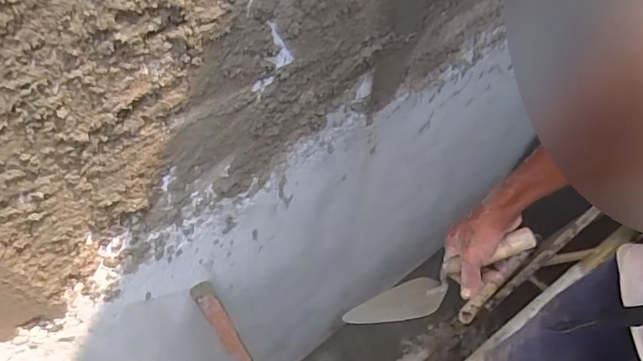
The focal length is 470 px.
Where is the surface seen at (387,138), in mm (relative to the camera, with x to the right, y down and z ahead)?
(202, -128, 1458)

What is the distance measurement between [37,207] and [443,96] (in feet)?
3.736

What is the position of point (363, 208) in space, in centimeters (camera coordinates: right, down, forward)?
(16.5, 11.2, 189.1)

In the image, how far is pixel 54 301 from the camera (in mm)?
922

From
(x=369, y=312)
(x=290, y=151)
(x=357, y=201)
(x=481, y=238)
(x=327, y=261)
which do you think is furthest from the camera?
(x=327, y=261)

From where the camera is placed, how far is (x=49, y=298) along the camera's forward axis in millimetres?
906

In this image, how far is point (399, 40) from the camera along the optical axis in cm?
106.6

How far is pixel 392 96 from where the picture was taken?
4.112ft

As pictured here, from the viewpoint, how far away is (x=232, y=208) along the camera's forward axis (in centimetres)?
111.2

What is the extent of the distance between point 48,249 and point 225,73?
43.7 centimetres

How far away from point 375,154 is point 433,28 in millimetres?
465

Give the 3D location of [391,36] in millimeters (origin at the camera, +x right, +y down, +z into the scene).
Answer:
(153, -314, 1035)

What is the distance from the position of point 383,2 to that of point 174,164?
0.513m

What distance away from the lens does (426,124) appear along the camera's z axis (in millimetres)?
1553

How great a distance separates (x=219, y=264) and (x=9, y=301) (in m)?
0.515

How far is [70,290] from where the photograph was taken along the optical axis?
3.059ft

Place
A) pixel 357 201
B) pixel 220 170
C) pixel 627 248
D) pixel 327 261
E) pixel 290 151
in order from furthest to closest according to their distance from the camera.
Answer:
pixel 327 261, pixel 357 201, pixel 290 151, pixel 220 170, pixel 627 248

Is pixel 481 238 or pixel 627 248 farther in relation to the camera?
pixel 481 238

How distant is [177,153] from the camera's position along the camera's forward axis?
2.839 feet

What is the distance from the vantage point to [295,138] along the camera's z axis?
1.091 meters

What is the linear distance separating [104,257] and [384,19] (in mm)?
744

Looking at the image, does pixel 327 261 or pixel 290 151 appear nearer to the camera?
pixel 290 151
